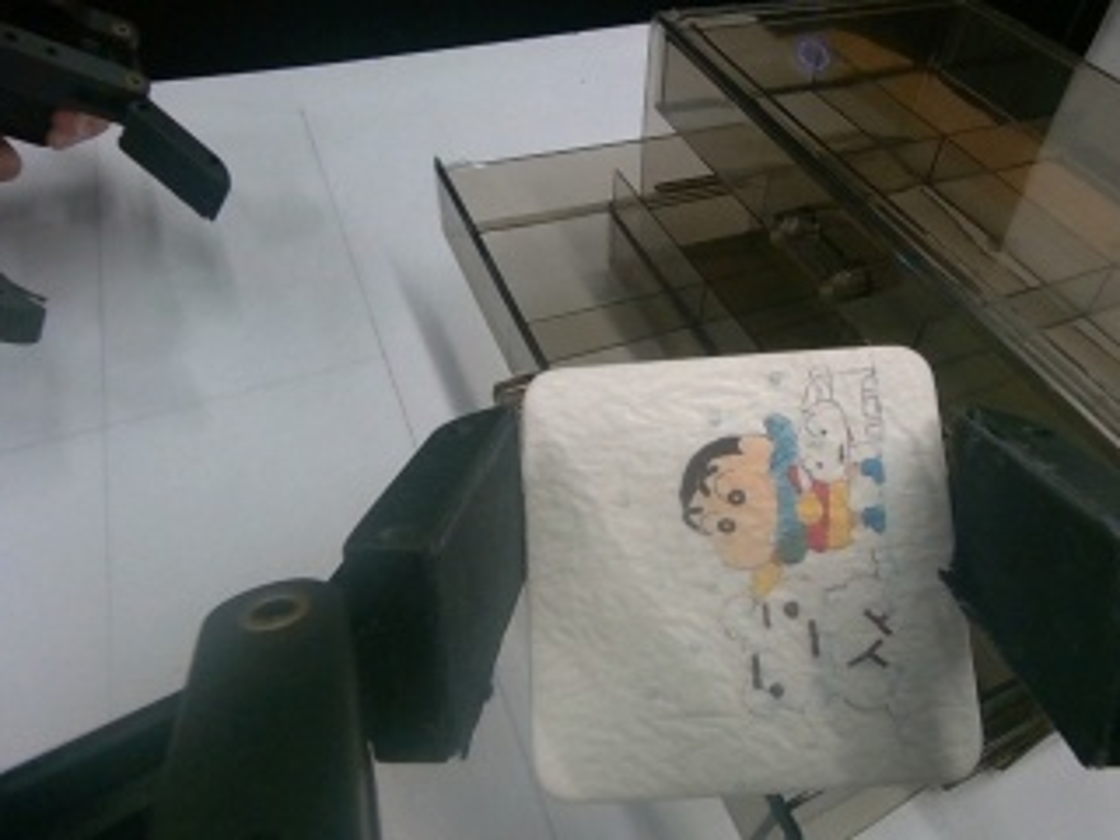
[INFO] the white card width (real) (centimeters): 4.6
[INFO] depth reading for the white card (centimeters): 8.0
